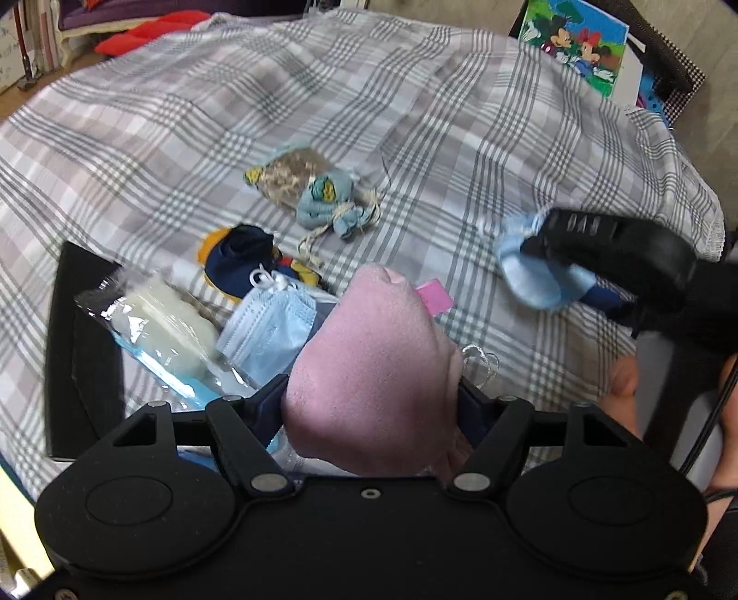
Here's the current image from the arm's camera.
What is the Euclidean distance between the spot at pixel [495, 360] and the spot at pixel [152, 364] (mm)?

255

How far back is the spot at pixel [529, 105] relative to the spot at pixel [192, 162], as seen by the camera (mm)?

104

Hey, which is nearer the camera, the spot at pixel [458, 92] or the spot at pixel [152, 364]?

spot at pixel [152, 364]

Need to know the nearer one: the spot at pixel [495, 360] or the spot at pixel [614, 189].

spot at pixel [495, 360]

More than 400mm between the camera and the spot at pixel [483, 313]?

No.

If you measured straight from the spot at pixel [192, 162] to the spot at pixel [458, 92] with a ruler, what would you get (mm)?

369

